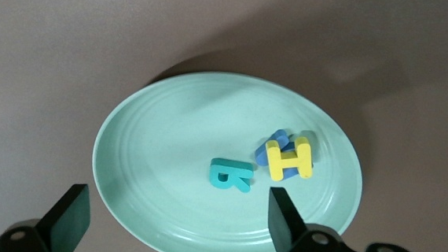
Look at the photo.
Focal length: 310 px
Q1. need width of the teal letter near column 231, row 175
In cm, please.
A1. approximately 3.3 cm

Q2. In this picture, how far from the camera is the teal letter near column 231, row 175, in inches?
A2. approximately 9.3 in

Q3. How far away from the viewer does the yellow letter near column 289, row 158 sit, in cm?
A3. approximately 21.2 cm

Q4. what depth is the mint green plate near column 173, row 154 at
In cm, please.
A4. approximately 24.9 cm

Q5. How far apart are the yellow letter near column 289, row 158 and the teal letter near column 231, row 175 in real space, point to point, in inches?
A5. approximately 1.9 in

